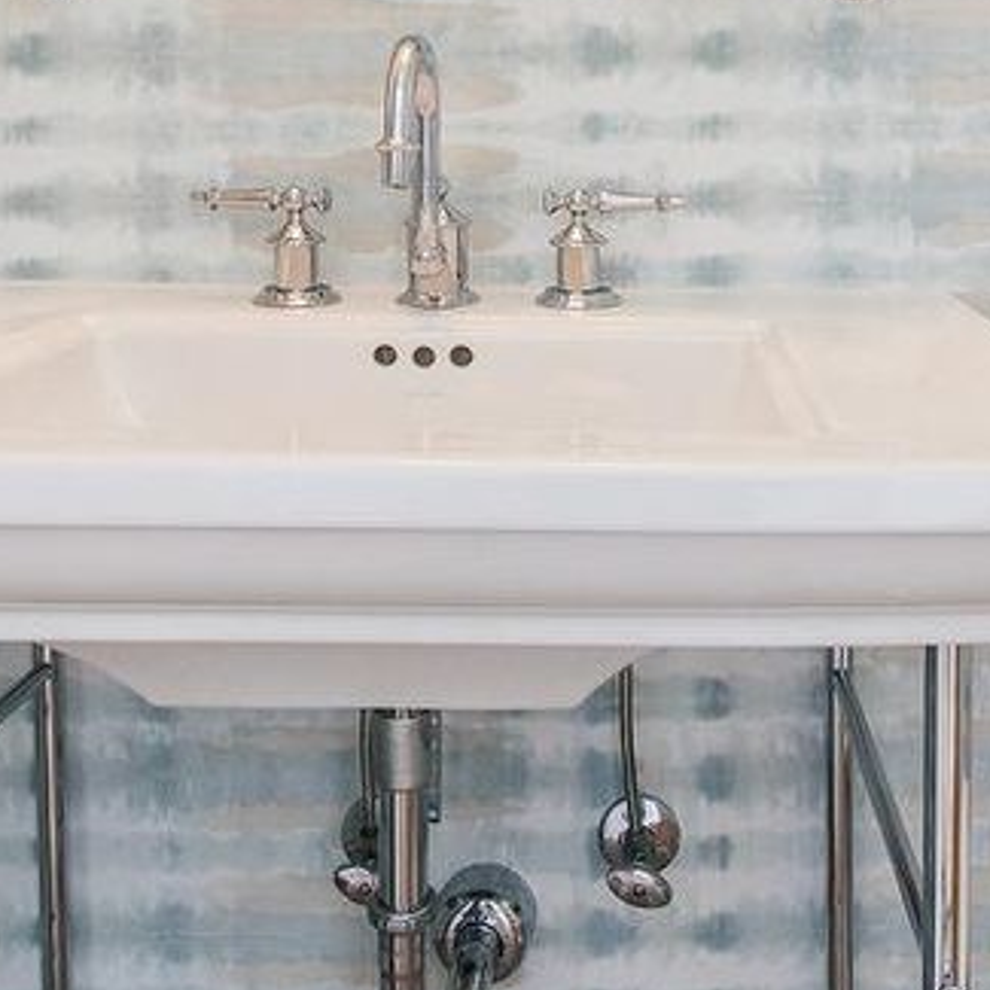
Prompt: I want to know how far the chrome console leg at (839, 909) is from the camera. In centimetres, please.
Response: ~170.0 centimetres

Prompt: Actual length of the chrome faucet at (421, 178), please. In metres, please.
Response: ~0.178 metres

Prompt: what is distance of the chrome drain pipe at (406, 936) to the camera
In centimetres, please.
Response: ~151.6 centimetres

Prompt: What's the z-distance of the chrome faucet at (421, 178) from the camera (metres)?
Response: ~1.569 metres

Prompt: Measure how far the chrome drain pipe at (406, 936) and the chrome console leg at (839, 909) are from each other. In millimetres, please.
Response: ~346 millimetres

